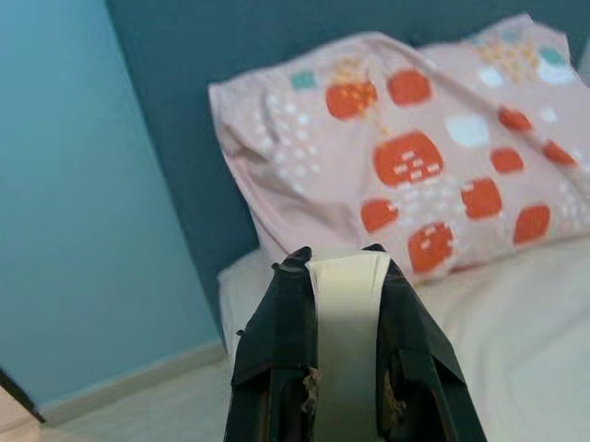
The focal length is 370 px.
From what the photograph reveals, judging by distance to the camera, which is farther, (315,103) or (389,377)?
(315,103)

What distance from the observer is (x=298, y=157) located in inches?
17.51

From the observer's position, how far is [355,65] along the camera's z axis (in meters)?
0.492

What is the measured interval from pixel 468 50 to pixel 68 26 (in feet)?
1.817

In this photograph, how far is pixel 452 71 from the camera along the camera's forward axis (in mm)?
500

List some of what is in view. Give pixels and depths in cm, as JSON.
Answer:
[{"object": "pink pillow", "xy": [415, 157], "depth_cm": 47.0}]

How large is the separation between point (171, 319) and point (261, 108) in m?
0.571

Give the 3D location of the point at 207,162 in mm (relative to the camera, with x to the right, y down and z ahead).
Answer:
(-135, -81, 573)

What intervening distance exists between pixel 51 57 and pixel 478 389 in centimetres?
67.0

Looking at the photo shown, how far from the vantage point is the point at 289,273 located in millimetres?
85

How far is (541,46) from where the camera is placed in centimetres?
57.2

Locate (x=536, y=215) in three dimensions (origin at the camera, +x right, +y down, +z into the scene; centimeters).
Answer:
(32.1, 0.1, 50.0)

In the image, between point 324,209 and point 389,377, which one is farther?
point 324,209

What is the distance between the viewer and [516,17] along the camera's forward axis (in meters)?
0.644

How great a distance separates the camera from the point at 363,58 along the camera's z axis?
1.624ft

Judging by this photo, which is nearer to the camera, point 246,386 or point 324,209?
point 246,386

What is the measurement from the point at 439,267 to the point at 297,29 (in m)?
0.379

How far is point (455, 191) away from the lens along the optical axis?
47.4 centimetres
